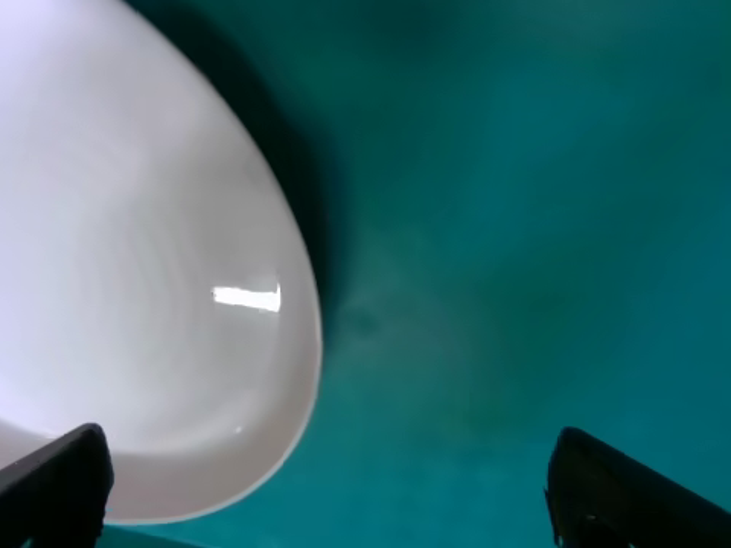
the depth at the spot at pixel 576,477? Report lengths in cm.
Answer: 8.9 cm.
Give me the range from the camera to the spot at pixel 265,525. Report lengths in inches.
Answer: 8.1 in.
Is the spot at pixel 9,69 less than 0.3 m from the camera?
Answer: Yes.
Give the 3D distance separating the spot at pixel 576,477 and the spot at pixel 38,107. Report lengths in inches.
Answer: 6.1 in.
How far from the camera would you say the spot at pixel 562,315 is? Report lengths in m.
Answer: 0.145 m.
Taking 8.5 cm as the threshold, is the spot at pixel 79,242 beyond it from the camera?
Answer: Yes.
